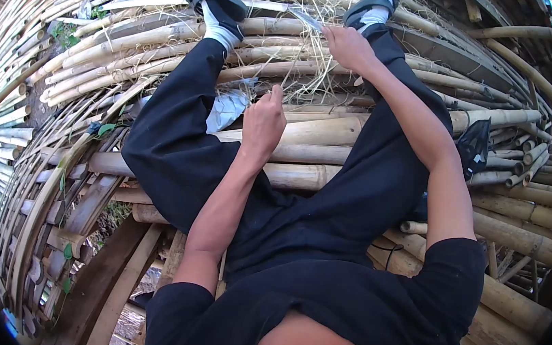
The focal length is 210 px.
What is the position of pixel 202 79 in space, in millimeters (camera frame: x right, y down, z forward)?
(-161, -200, 404)

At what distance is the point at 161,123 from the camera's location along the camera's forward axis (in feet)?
1.075

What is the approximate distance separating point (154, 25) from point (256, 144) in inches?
26.28

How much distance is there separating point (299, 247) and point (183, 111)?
0.349 metres

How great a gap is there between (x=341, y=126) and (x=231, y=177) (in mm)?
290

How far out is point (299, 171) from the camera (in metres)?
0.454

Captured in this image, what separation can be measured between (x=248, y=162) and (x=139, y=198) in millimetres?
411

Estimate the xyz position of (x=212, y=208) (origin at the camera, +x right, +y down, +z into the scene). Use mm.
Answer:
(-109, 64, 348)

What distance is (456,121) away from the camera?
0.470 meters

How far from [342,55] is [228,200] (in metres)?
0.339

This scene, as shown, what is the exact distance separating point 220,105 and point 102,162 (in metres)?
0.382

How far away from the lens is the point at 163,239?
892mm

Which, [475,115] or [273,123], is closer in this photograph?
[273,123]

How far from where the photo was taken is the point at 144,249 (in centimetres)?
51.3

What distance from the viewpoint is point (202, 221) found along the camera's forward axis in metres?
0.347

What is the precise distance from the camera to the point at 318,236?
399 mm

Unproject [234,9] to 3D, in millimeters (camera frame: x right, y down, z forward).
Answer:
(-125, -471, 467)

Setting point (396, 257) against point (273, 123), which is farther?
point (396, 257)

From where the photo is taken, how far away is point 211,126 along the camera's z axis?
22.91 inches

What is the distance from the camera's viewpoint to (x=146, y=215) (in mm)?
524
